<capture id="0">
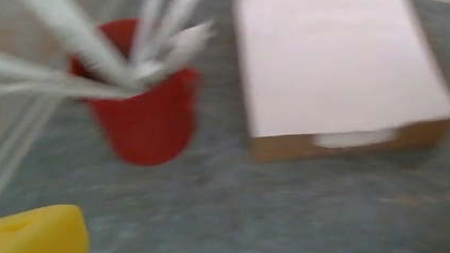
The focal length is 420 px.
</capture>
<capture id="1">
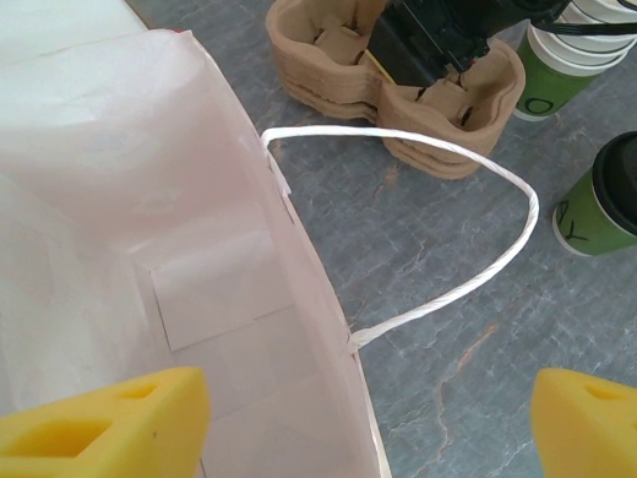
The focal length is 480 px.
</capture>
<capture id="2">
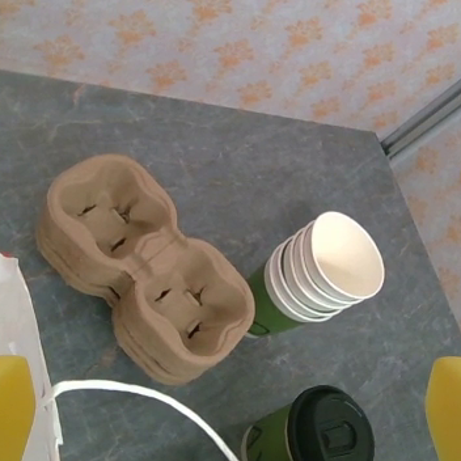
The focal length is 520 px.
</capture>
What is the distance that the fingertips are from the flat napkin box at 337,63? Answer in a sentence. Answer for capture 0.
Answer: From the fingertips, the distance to the flat napkin box at 337,63 comes to 35.5 cm.
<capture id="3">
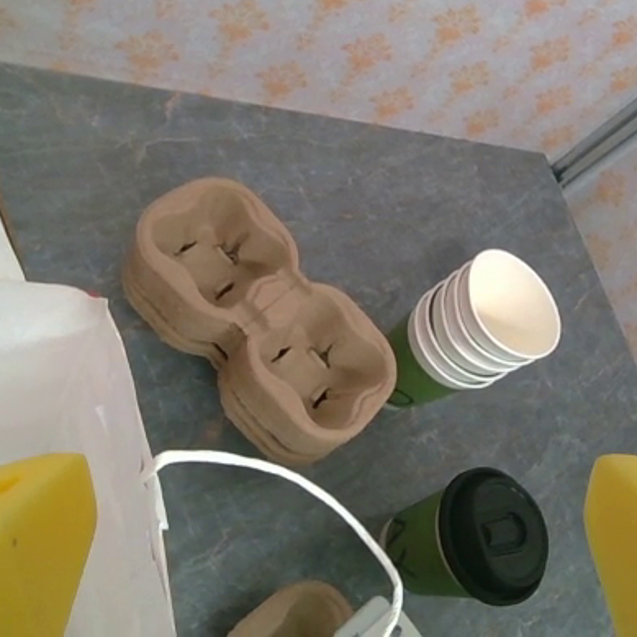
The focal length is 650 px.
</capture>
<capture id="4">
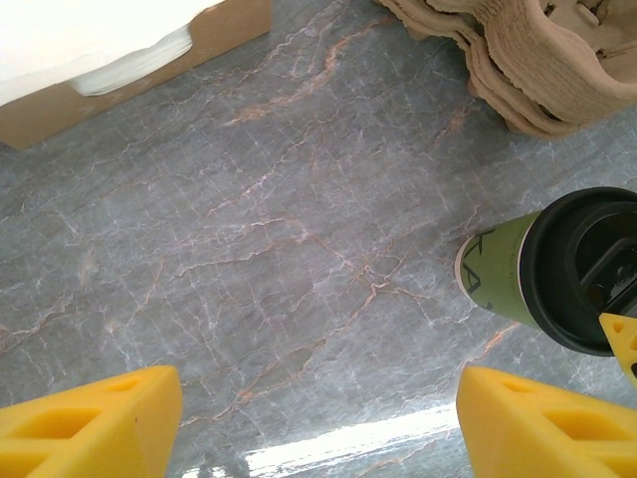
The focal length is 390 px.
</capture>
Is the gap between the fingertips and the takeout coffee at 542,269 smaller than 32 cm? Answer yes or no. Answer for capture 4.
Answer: Yes.
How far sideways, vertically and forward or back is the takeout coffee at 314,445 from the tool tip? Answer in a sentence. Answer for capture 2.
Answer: In the end effector's own frame, reaching the takeout coffee at 314,445 takes a move of 7.1 cm to the right, 30.0 cm down and 21.9 cm forward.
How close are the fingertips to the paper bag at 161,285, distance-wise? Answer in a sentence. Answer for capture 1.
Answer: From the end effector fingertips to the paper bag at 161,285 it is 36.6 cm.
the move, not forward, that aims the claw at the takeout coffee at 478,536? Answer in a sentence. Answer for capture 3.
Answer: The gripper is lined up with the takeout coffee at 478,536 once it moves 9.2 cm to the right and 28.0 cm down.
